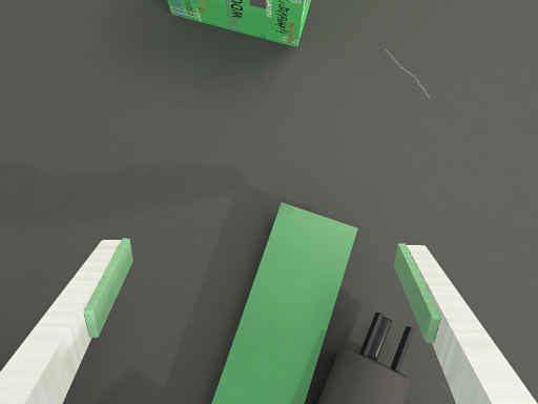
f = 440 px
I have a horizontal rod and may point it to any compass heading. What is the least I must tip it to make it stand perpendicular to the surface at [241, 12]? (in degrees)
0 deg
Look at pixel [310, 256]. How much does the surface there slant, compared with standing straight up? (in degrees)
90 deg
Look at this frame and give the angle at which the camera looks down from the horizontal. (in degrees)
79 deg
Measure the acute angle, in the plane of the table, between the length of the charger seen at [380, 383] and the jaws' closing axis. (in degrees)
66 deg
